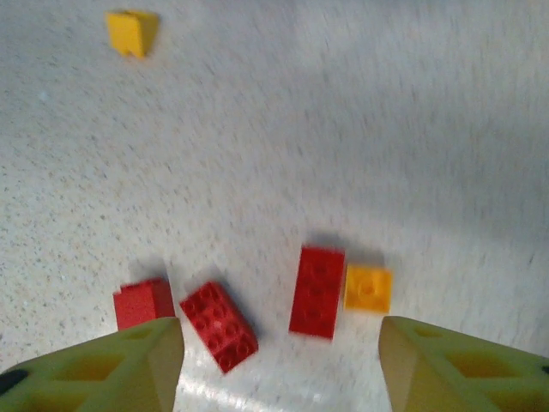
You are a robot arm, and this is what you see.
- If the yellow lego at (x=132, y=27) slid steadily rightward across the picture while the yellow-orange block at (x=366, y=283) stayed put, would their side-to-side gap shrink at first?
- Yes
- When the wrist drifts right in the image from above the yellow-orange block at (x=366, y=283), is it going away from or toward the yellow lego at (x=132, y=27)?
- Away from
